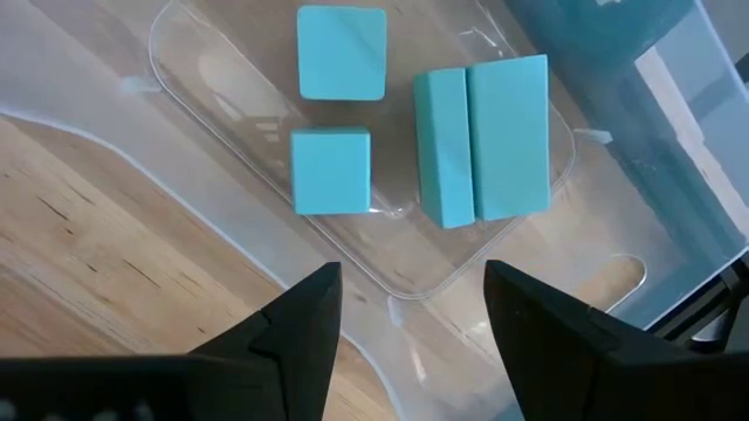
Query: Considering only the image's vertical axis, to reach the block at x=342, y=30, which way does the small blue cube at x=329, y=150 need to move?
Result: Up.
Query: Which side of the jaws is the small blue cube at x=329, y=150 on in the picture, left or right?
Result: Left.
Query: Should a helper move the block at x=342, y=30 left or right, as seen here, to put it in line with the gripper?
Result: Right.
